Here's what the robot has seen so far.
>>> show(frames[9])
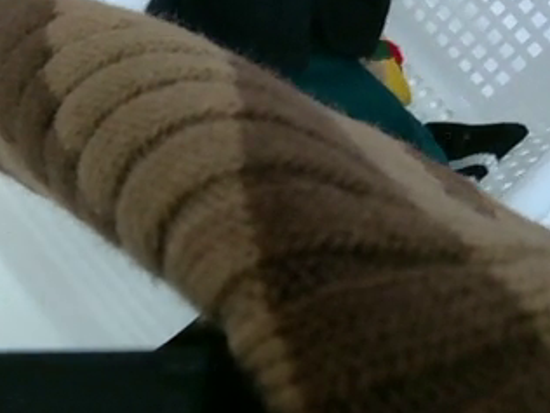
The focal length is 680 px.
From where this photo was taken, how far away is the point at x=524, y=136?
I'd estimate 33.7 centimetres.
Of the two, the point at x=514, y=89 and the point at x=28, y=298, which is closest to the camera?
The point at x=28, y=298 is closest.
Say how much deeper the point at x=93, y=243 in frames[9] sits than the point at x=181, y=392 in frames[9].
I'd say 31.1 centimetres.
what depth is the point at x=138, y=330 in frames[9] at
About 33.9 centimetres.
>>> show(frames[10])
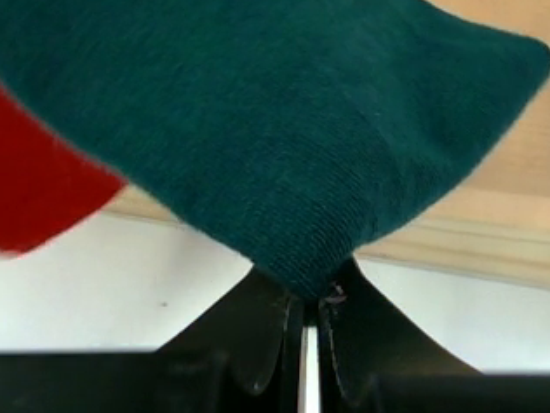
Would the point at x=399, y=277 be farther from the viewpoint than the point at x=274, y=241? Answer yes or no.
yes
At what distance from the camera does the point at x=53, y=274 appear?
Somewhere near 38.6 centimetres.
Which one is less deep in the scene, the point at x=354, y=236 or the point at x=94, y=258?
The point at x=354, y=236 sits closer.
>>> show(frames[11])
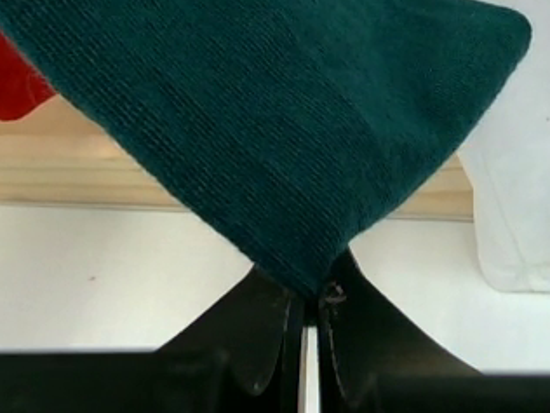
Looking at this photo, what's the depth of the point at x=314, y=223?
10.2 centimetres or so.
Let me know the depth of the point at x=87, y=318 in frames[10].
I'd say 36.4 centimetres.
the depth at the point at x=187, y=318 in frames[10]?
It's roughly 34.6 centimetres from the lens.
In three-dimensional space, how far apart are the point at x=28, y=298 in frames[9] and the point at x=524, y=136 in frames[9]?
The distance is about 25.6 centimetres.
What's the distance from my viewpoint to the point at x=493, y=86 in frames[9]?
It's about 39.4 centimetres away.
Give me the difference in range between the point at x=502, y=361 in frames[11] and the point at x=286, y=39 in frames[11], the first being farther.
Around 18.1 centimetres deeper.
